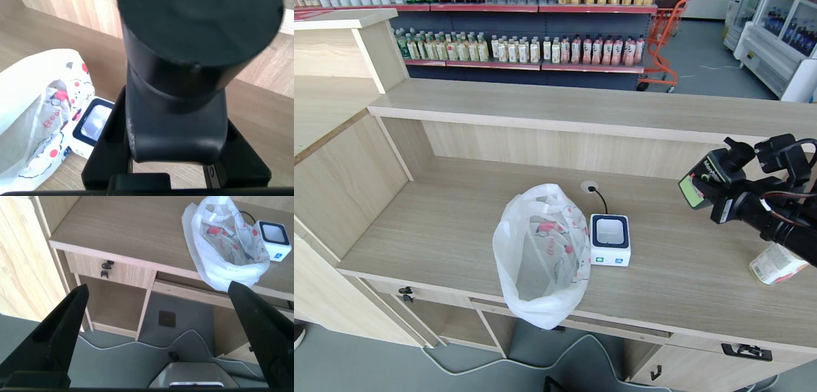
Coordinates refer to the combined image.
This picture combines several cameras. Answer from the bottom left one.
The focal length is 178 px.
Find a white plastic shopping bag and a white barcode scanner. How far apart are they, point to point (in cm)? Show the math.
White plastic shopping bag: at (223, 244), depth ≈ 58.5 cm
White barcode scanner: at (273, 239), depth ≈ 54.2 cm
Offset across the image ≈ 13.8 cm
Depth offset = 58.5 − 54.2 = 4.3 cm
Total distance = √(offset across the image² + depth offset²) = √(13.8² + 4.3²) = 14.5 cm
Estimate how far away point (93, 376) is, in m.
0.967
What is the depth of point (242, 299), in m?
0.113
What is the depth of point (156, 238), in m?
0.553
